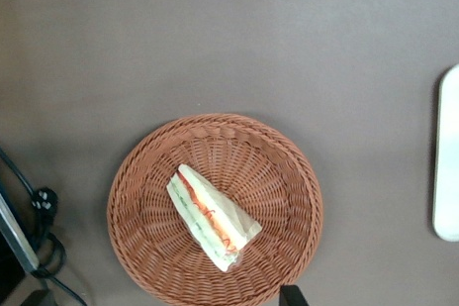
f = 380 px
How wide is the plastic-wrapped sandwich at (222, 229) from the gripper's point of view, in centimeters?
6.4 centimeters, roughly.
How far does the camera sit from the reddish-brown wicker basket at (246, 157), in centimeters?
Somewhere near 54.0 centimeters.
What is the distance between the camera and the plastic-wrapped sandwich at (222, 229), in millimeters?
About 467 millimeters from the camera.
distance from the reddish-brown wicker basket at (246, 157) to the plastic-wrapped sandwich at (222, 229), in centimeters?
That's roughly 12.0 centimeters.
